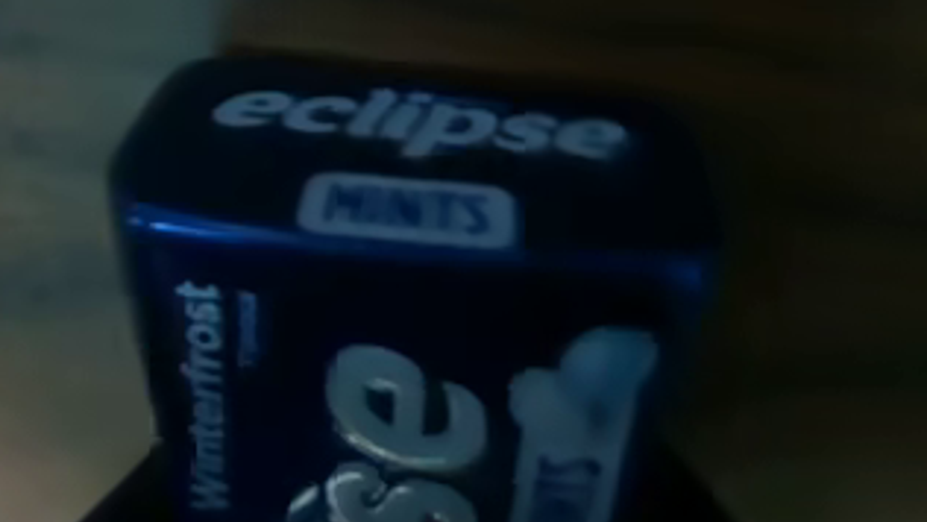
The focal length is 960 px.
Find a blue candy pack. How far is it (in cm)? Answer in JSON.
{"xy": [420, 239], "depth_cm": 6.1}
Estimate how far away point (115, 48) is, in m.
0.079
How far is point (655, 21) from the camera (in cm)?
7.4
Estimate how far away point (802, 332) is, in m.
0.087
